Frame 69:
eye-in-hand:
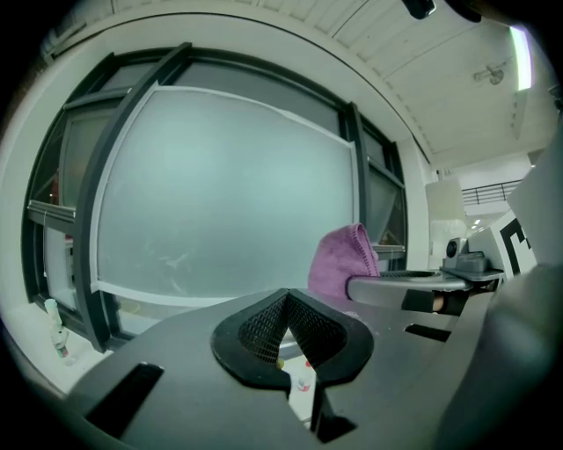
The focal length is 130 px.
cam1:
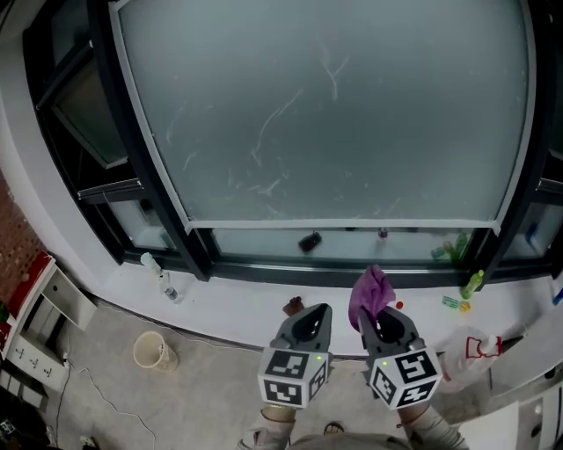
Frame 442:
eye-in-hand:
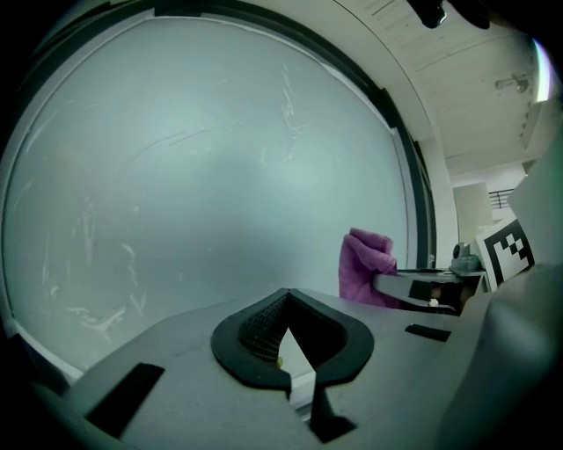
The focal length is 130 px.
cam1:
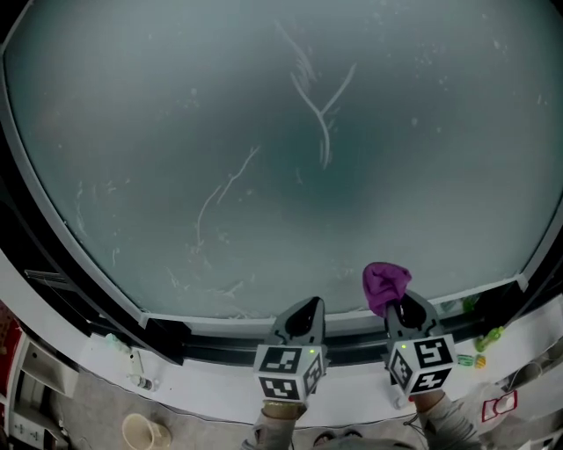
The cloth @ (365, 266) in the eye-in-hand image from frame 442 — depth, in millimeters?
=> 156
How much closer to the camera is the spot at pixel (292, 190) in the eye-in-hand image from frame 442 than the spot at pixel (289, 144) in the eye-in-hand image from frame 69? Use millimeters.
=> 536
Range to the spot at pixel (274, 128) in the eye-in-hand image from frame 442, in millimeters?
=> 241
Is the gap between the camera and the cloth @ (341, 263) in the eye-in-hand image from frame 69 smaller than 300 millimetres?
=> Yes.
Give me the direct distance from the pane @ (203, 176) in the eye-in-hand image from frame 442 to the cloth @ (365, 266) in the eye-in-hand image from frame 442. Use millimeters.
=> 265
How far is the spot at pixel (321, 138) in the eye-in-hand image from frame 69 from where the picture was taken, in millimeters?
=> 904
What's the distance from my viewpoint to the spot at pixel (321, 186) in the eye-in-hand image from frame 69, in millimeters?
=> 866
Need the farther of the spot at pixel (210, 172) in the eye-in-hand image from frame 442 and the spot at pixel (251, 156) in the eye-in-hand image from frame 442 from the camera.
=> spot at pixel (251, 156) in the eye-in-hand image from frame 442
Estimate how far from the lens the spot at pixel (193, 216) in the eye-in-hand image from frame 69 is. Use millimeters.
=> 557
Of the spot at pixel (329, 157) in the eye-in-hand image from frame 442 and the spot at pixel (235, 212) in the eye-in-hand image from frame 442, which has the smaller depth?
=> spot at pixel (235, 212) in the eye-in-hand image from frame 442
